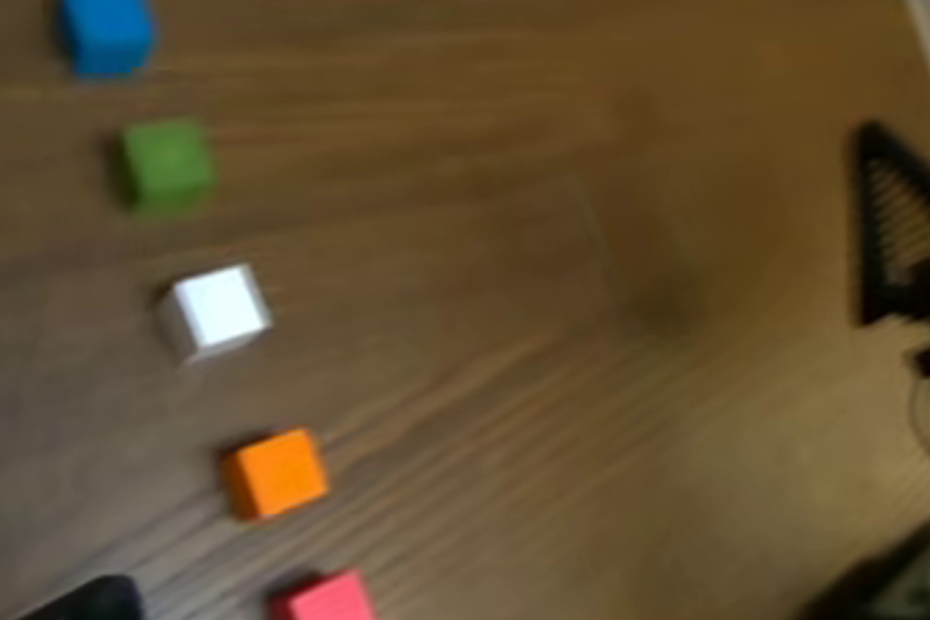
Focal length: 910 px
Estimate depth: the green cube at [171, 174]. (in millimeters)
Approximately 352 mm.
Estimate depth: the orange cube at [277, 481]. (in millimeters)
Approximately 333 mm.
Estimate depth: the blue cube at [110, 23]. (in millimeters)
Approximately 345 mm.
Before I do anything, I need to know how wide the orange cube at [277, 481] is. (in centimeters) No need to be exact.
Approximately 3 cm.
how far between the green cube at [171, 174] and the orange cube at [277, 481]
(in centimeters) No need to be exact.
Approximately 13 cm.
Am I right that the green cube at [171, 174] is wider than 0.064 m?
No.
